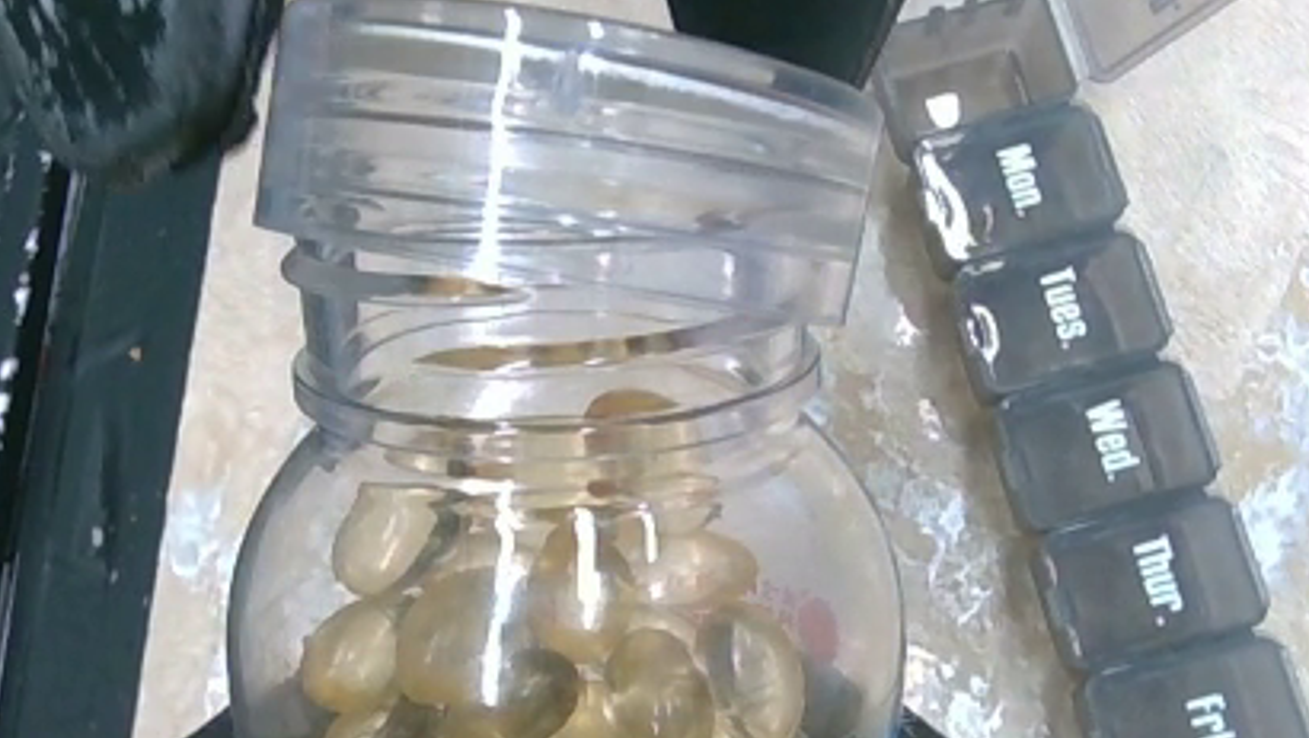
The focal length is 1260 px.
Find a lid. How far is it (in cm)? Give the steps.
Location: (490, 142)
Edge pixels: (552, 281), (589, 18)
Size in pixels = sqrt((589 - 552)**2 + (281 - 18)**2) = 266 px
Actual size ~ 1.4 cm
Distance from the camera = focal length * actual size / size in pixels = 1260 * 1.4 / 266 = 6.6 cm
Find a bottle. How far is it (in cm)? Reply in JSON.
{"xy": [569, 637], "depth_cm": 7.3}
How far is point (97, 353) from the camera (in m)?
0.304
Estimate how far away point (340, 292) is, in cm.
7.0
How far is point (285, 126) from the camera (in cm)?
7.0
